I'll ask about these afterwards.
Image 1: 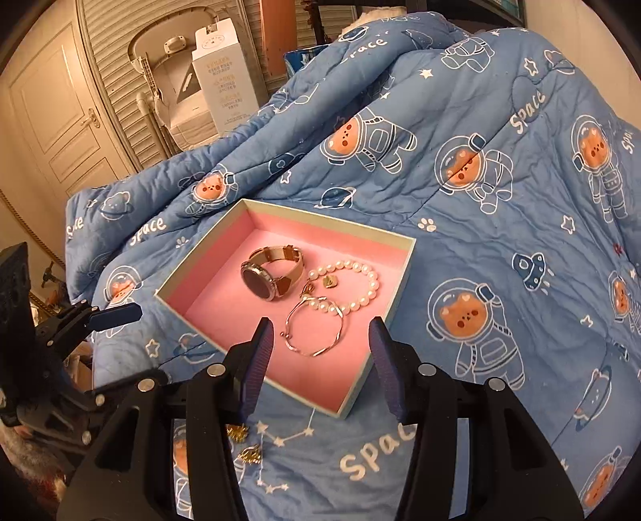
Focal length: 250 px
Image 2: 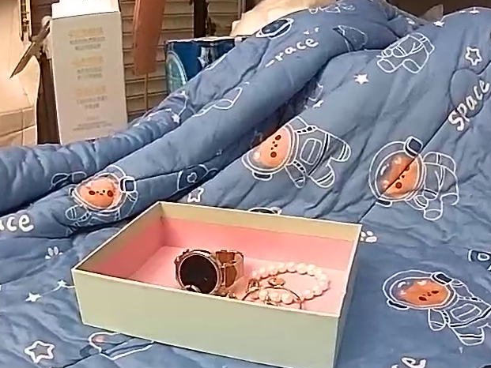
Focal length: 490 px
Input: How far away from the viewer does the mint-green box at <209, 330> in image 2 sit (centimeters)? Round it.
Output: 33 cm
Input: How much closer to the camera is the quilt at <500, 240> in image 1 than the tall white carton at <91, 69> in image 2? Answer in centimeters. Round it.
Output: 48 cm
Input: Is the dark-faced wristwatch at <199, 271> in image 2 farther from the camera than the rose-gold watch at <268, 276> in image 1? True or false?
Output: true
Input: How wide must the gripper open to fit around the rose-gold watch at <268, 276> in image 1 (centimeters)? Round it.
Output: 6 cm
